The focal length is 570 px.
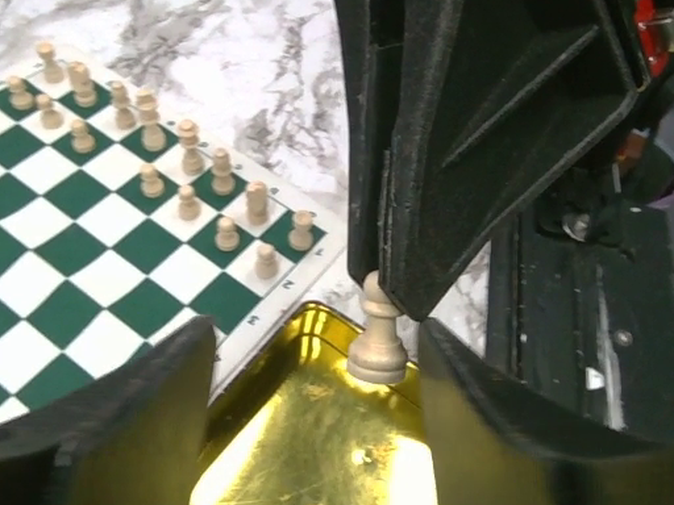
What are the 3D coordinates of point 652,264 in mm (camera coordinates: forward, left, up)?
(453, -253, -10)

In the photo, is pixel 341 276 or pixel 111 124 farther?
pixel 111 124

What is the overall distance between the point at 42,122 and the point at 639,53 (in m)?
0.456

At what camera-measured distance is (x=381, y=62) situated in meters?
0.134

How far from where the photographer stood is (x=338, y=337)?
1.158 ft

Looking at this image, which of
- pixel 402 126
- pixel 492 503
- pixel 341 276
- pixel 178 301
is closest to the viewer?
pixel 492 503

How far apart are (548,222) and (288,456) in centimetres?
27.6

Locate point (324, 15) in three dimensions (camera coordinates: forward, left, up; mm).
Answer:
(595, 13, 247)

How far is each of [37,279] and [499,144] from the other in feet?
1.148

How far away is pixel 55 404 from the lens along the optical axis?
8.9 centimetres

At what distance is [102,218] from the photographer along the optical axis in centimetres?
42.2

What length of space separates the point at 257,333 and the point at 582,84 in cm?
28.5

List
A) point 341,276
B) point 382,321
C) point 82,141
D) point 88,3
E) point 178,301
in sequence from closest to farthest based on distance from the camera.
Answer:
1. point 382,321
2. point 178,301
3. point 341,276
4. point 82,141
5. point 88,3

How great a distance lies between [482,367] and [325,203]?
357mm

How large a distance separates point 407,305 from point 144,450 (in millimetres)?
69

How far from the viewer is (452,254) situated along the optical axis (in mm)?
142

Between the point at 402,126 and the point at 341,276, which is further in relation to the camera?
the point at 341,276

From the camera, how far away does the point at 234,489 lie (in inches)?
12.82

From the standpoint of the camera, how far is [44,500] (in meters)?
0.062

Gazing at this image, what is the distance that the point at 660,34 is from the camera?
0.136m

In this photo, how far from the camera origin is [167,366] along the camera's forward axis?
0.107 meters

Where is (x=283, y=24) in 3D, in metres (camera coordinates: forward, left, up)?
(0.578, 0.054, 0.231)

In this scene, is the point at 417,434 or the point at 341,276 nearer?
the point at 417,434
